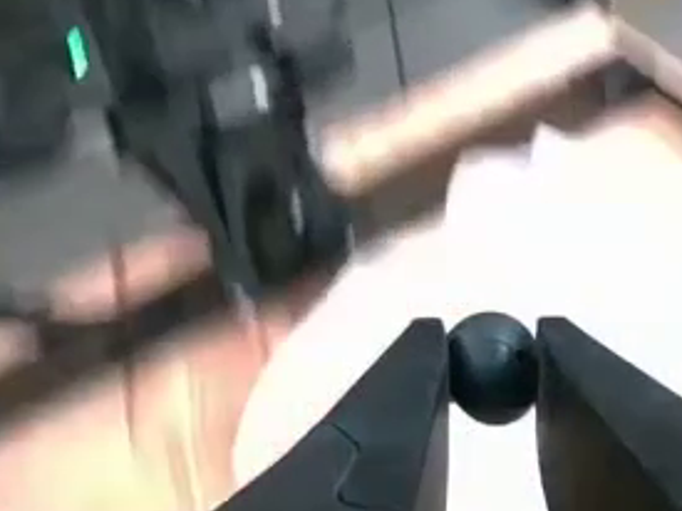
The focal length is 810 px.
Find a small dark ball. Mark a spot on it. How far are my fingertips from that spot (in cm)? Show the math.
Where the fingertips would meet: at (500, 352), depth ≈ 10.9 cm
Small dark ball: at (492, 341), depth ≈ 10.3 cm
Ahead = object depth - fingertip depth = 10.3 - 10.9 = -0.6 cm
Right of the fingertips ≈ -0.2 cm
Down from the fingertips ≈ -0.2 cm
Total distance = √(ahead² + right² + down²) = √((-0.6)² + (-0.2)² + (-0.2)²) = 0.7 cm
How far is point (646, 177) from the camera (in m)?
0.678
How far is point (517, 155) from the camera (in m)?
0.746
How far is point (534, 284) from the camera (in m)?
0.586
